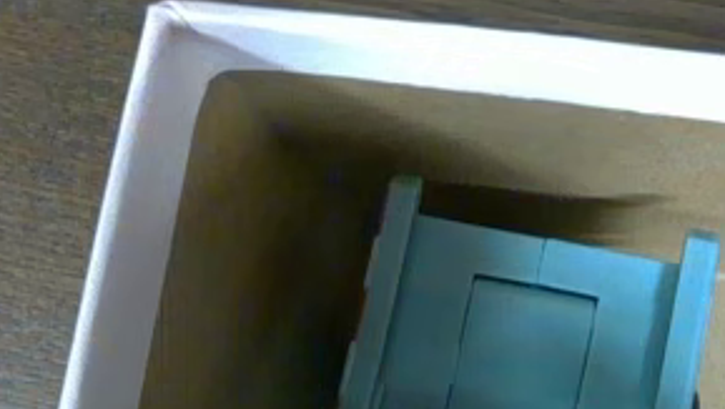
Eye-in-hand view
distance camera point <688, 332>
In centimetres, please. It's about 10.2 centimetres away.
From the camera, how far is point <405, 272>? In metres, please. It's 0.113 metres away.
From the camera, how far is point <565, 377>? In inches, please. Approximately 4.1 inches.
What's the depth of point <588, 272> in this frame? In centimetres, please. Roughly 10.8 centimetres.
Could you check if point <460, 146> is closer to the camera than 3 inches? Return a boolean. false
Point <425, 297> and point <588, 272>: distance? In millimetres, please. Approximately 23 millimetres.
